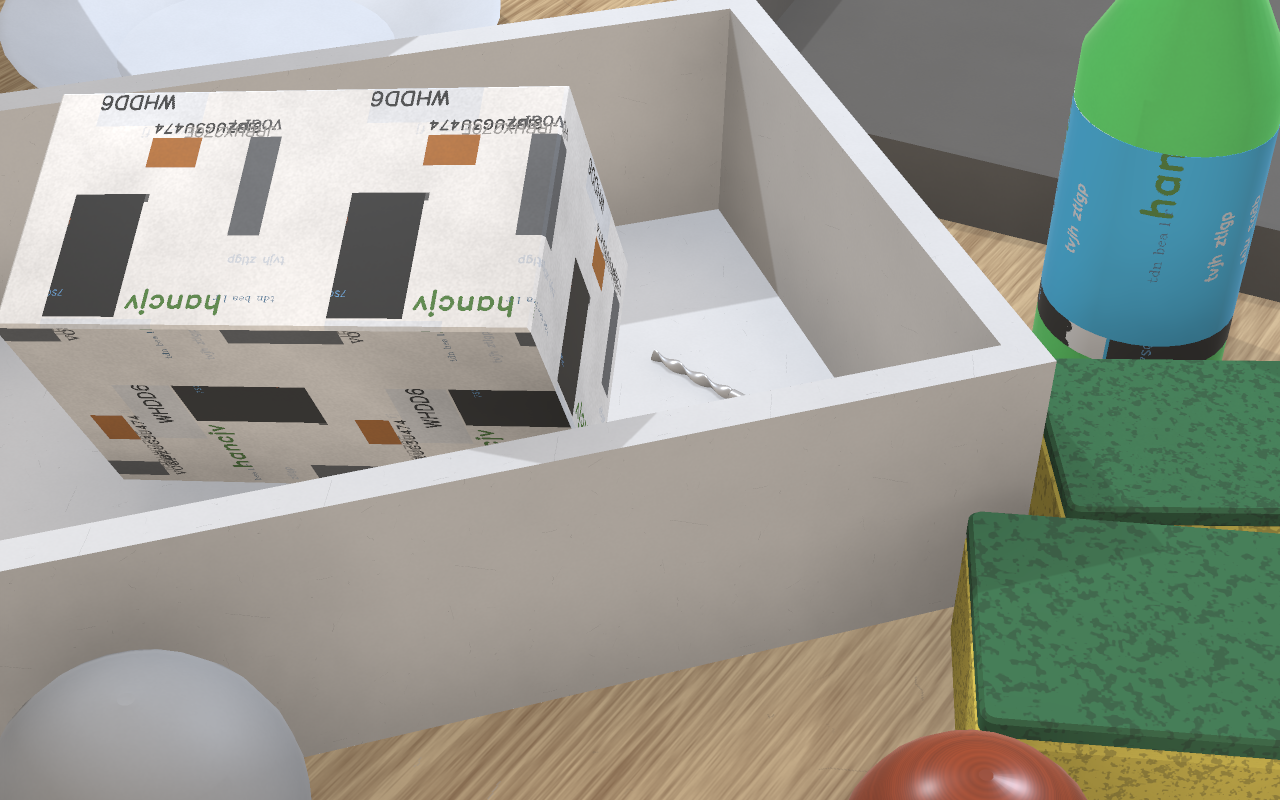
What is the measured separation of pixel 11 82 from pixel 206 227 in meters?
0.287

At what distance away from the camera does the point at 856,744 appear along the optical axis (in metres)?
0.496

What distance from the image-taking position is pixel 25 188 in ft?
1.932

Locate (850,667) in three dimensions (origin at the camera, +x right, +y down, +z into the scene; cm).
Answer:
(5.2, 6.6, 51.6)

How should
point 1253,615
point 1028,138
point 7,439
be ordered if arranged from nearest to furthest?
1. point 1253,615
2. point 7,439
3. point 1028,138

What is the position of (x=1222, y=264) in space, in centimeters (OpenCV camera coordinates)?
(16.1, -3.7, 57.4)

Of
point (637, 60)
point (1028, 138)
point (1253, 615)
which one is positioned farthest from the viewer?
point (1028, 138)

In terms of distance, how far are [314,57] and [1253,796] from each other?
328 millimetres

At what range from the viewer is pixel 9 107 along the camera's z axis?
1.883 ft

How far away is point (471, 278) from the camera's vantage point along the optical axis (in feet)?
1.526

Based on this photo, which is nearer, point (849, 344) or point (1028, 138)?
point (849, 344)

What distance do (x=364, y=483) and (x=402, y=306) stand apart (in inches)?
1.65

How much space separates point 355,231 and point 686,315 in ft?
0.561

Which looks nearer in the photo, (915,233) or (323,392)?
(323,392)

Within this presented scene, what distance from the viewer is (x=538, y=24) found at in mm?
620

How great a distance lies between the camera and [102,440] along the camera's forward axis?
530 mm

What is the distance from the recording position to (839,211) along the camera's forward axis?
0.578 m

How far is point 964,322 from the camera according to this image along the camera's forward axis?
1.689 feet

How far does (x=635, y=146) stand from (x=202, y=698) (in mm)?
287

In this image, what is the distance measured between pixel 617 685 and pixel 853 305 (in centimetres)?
13.7

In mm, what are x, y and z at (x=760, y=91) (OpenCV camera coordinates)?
(36, -92, 620)

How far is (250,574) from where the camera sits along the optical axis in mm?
449

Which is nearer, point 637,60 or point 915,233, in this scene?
point 915,233
